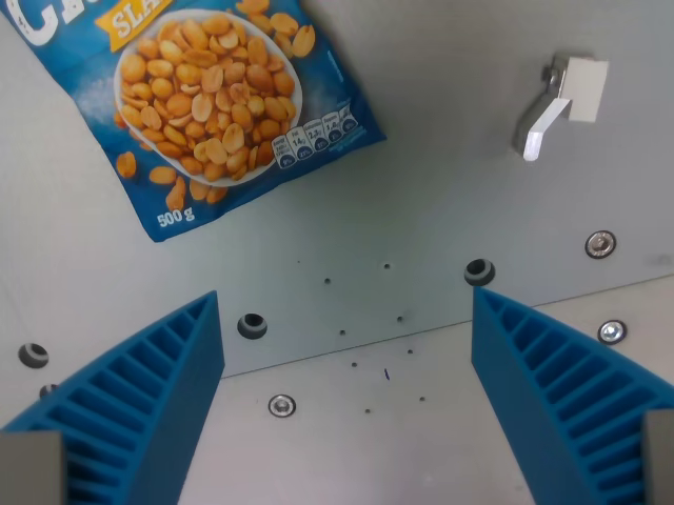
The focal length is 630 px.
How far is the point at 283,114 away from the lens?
0.902 feet

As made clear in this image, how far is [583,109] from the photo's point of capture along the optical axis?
0.276m

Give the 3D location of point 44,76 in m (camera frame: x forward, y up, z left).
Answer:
(0.275, 0.078, 0.127)

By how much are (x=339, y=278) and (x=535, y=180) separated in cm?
10.6

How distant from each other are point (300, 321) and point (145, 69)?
14.3cm

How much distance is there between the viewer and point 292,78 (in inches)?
10.53

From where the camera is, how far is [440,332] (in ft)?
1.109

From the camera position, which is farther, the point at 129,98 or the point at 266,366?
the point at 266,366

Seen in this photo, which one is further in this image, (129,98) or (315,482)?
(315,482)

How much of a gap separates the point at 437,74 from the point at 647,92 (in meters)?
0.094

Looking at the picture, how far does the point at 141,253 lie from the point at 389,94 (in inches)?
5.57

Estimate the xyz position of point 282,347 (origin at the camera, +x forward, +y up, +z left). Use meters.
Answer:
(0.339, -0.047, 0.031)

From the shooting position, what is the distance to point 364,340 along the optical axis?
33.8 cm

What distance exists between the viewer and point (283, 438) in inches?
14.41

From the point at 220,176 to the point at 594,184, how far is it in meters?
0.175

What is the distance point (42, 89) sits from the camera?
278mm

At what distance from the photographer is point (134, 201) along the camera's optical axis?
0.295 meters

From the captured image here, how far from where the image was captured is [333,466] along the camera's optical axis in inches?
14.80

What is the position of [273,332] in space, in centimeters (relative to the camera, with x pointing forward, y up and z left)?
(33.5, -3.9, 3.6)

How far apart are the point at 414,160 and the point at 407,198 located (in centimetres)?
1.9
